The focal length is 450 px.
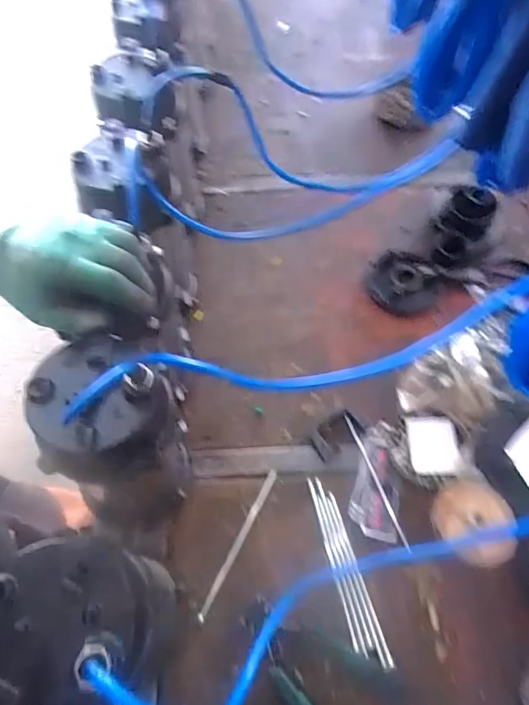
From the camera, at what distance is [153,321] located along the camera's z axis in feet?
1.497

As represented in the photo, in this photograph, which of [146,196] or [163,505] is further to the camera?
[163,505]

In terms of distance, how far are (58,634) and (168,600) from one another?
255mm

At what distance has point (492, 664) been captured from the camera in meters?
0.490

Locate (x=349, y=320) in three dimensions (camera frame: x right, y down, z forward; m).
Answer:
(0.130, -0.049, 0.684)

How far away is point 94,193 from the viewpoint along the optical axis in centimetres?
50.2

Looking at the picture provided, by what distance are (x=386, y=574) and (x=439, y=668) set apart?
10.4 centimetres

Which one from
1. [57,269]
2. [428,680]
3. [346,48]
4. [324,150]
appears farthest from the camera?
[346,48]

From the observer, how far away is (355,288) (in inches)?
27.85

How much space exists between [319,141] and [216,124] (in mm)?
247

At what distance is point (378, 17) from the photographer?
96.4 centimetres

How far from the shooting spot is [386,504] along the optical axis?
0.567 m

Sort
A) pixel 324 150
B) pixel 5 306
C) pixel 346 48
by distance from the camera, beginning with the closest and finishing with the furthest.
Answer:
pixel 324 150
pixel 346 48
pixel 5 306

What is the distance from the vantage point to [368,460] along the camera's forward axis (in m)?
0.595

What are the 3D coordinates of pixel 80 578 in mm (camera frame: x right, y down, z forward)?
(-125, 154, 305)

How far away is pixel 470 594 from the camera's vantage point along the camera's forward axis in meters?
0.522

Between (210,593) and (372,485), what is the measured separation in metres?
0.237

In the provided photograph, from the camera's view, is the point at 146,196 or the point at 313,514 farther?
the point at 313,514

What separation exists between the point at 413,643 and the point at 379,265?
513 millimetres

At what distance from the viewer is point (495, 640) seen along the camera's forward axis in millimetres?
501

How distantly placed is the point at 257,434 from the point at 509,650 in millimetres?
376

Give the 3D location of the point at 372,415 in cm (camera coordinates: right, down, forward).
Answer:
(15.1, 8.8, 62.4)
